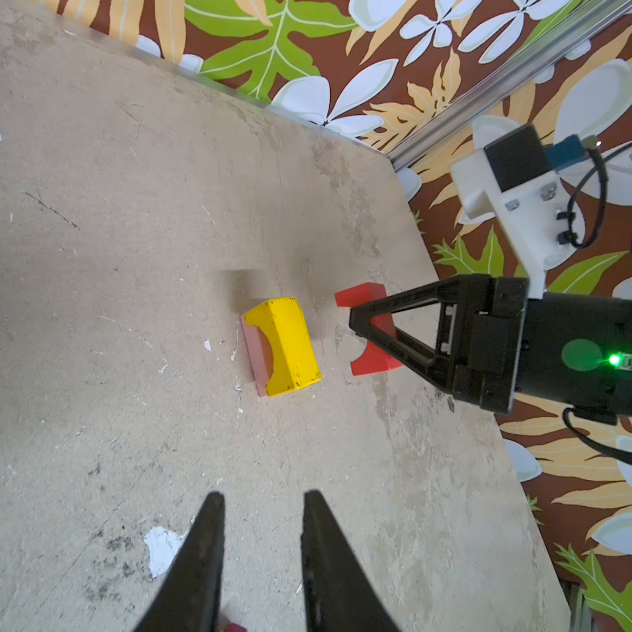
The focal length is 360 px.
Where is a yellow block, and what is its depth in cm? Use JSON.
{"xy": [278, 317], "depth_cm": 23.6}
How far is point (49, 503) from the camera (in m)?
0.16
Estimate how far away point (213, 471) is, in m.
0.22
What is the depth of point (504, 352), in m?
0.18
